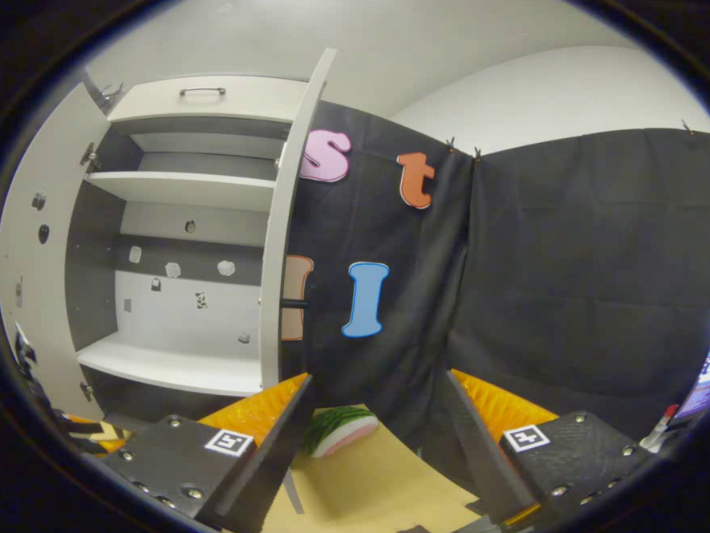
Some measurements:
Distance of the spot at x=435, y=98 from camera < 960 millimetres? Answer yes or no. No.
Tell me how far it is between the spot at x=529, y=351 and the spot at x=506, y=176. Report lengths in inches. It comes to 33.3 inches.
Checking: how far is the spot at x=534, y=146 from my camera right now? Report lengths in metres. About 0.826 metres from the camera.
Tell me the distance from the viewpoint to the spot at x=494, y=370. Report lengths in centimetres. 84.0 centimetres.
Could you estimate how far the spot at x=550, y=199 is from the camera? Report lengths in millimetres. Around 754 millimetres.
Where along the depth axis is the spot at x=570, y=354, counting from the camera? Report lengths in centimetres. Around 59.2 centimetres.
